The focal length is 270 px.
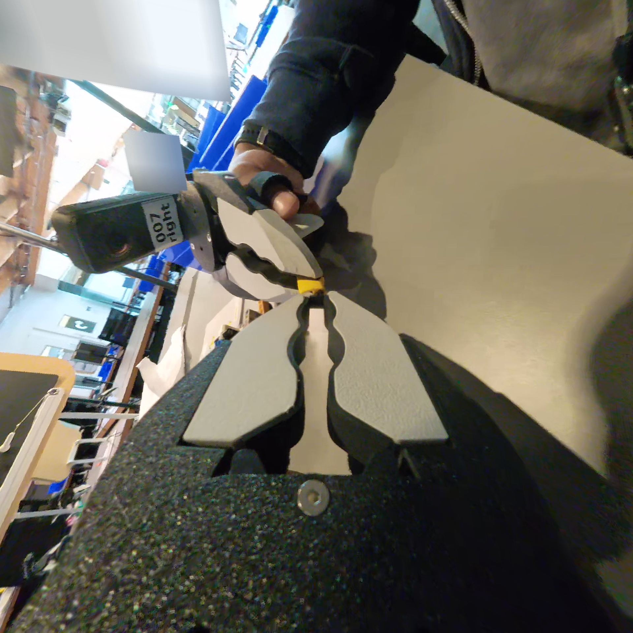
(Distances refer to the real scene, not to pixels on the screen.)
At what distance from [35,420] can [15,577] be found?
2127 millimetres

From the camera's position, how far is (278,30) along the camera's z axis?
1548 mm

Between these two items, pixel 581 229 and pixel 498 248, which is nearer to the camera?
pixel 581 229

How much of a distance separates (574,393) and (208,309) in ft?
1.661

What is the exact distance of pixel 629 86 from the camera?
10.1cm

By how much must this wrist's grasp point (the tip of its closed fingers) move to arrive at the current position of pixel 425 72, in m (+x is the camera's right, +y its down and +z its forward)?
(0.097, -0.205, 0.089)

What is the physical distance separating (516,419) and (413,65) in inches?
12.41

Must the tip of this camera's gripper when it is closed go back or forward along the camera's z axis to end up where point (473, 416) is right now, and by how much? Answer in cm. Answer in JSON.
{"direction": "back", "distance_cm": 7.6}

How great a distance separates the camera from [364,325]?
10.2 centimetres

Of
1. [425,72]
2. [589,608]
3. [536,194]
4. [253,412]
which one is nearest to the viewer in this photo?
[589,608]

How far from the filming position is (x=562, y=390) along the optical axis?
0.099 m

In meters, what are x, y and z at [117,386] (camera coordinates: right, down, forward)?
(-1.408, 0.498, 1.879)

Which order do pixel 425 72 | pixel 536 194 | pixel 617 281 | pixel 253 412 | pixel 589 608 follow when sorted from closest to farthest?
pixel 589 608 → pixel 253 412 → pixel 617 281 → pixel 536 194 → pixel 425 72

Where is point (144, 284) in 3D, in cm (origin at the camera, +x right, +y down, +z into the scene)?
(-159.4, -29.5, 246.2)

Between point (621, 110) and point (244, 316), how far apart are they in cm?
34.8

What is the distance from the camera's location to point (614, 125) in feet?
0.374

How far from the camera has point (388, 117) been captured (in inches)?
10.06

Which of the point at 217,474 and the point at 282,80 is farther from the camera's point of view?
the point at 282,80

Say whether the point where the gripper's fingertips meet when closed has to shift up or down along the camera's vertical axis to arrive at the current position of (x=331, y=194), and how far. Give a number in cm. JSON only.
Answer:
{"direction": "up", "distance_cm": 12.4}

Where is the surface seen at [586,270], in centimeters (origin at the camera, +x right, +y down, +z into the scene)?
(10.8, -1.8, 10.6)

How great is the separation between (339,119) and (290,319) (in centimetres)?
25.8

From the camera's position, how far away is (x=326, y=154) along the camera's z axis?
336 millimetres

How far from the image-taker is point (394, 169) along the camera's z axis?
22.1cm

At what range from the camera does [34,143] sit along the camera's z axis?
474.7 centimetres

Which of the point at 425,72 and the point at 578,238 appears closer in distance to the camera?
the point at 578,238

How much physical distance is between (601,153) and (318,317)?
0.183m

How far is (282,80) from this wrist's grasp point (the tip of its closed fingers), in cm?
23.2
